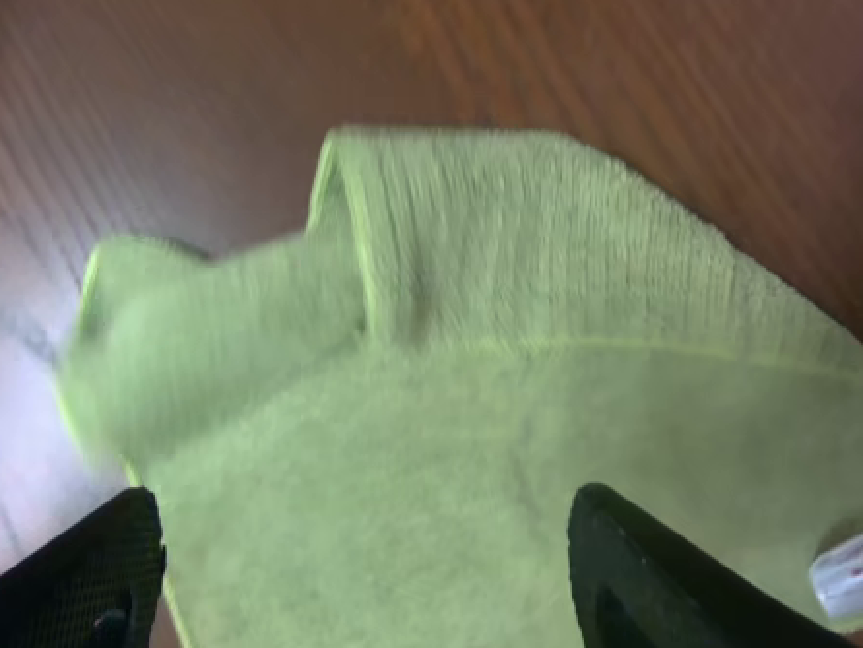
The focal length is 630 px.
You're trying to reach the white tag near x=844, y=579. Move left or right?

Right.

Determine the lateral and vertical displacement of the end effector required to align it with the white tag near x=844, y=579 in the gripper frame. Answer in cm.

Right: 19.1 cm, down: 12.9 cm.

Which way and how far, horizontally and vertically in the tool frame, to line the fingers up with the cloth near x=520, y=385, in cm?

Right: 6.6 cm, down: 6.5 cm.

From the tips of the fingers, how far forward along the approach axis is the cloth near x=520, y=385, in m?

0.147 m.

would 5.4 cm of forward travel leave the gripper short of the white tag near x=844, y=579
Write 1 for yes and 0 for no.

1

